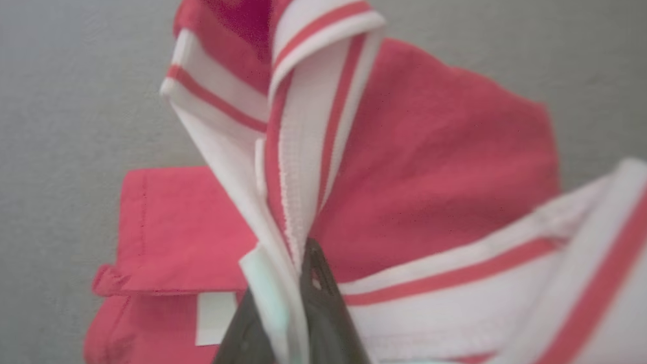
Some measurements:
**Question:** Along the viewing direction, how far away is the striped cloth at pixel (436, 158) (cm)? Digits only.
**Answer:** 16.5

**Question:** Work out how far the point at (542, 162) is from the camera's viewpoint. Use cm. Digits only.
**Answer:** 16.9

**Question:** What's the z-distance of the point at (465, 50) from the camera (cm)? Digits only.
**Answer:** 23.1

**Question:** distance from the striped cloth at pixel (436, 158) to the point at (508, 63) (cm)? Digits only.
**Answer:** 10.4

**Question:** What's the spatial distance between the point at (544, 57) and the point at (168, 136) (cm)? Digits only.
**Answer:** 25.9

**Question:** Quick one: depth of the point at (74, 235) (cm)? Digits only.
**Answer:** 21.9

**Question:** Give me the range from the camera to the point at (544, 57). Use cm. Digits only.
**Answer:** 22.1

